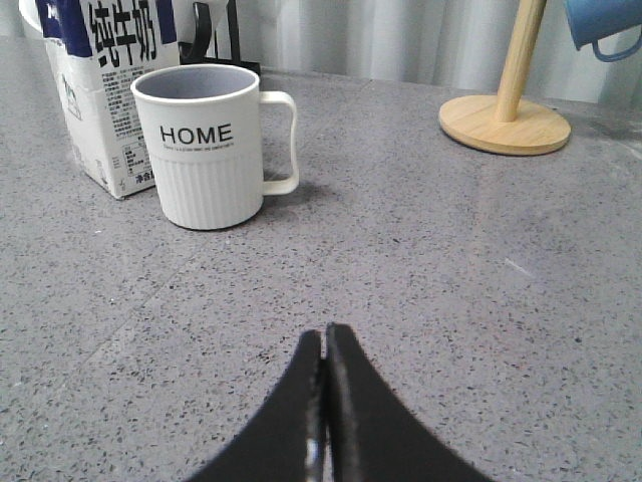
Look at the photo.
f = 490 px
<question>is point (583, 426) more distant from the lens than the cup seen at (213, 143)</question>
<answer>no</answer>
<question>how far is it point (583, 426) to the carton seen at (99, 95)
Measure in cm.</question>
<answer>34.3</answer>
<question>Which is closer to where the photo was taken from, point (478, 230) or point (402, 387)?</question>
<answer>point (402, 387)</answer>
<question>What is the depth value of the carton seen at (99, 95)? Measure in cm.</question>
<answer>33.9</answer>
<question>Checking: how far is point (512, 217) from my camera right now? Measure in cm.</question>
<answer>37.7</answer>
<question>checking depth order, point (633, 232) or point (574, 408) nearer the camera?</question>
<answer>point (574, 408)</answer>
<question>Depth reading at point (425, 35)? Measure in cm.</question>
<answer>67.6</answer>
